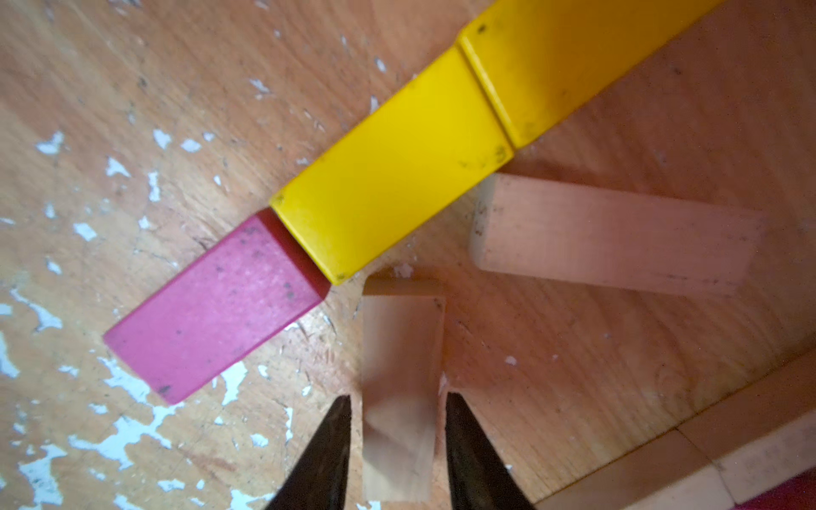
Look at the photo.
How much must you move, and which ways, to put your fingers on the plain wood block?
left: 0 millimetres, then up: 18 millimetres, then back: 2 millimetres
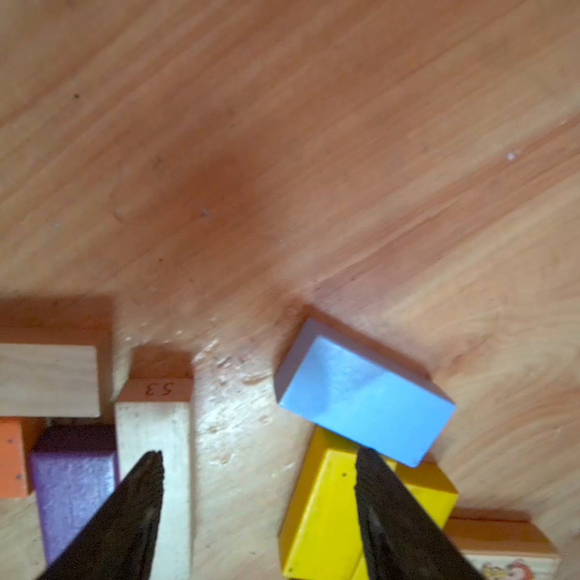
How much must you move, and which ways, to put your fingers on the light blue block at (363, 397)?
right: 35 millimetres, then up: 3 millimetres, then forward: 24 millimetres
